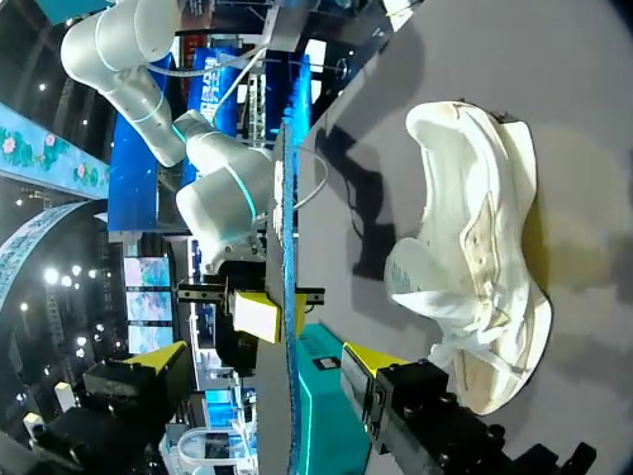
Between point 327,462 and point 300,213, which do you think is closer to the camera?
point 327,462

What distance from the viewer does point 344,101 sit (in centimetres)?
57.5

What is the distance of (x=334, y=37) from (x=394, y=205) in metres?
2.690

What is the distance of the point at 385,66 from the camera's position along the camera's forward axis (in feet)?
1.313

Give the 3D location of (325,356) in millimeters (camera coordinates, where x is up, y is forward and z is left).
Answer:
(-252, 534, -26)

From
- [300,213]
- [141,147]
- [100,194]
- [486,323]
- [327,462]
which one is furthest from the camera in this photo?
[100,194]

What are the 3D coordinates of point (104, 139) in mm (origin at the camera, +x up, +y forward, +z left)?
(2411, 4520, 4836)

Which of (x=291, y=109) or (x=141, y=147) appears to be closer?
(x=141, y=147)

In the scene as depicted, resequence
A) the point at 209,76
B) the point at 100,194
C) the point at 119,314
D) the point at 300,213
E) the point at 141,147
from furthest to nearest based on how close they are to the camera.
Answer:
the point at 119,314 → the point at 100,194 → the point at 209,76 → the point at 141,147 → the point at 300,213

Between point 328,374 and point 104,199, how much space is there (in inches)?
258.70

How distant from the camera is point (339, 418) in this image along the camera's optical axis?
0.399m

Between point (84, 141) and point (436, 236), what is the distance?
636.9 centimetres

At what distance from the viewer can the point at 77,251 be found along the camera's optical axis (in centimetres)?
384.6

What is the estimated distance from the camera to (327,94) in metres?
2.493

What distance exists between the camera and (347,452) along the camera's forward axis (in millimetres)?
408

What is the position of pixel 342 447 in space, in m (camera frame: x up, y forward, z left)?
(-0.404, 0.403, -0.068)

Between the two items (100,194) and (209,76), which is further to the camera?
(100,194)

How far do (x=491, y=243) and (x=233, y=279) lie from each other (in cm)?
20.1

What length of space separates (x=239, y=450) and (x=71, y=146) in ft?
22.581

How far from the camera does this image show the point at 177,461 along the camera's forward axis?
3438mm

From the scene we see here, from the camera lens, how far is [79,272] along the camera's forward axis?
388.8 centimetres

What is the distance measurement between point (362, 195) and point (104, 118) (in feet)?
22.324

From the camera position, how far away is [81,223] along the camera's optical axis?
3.928 meters
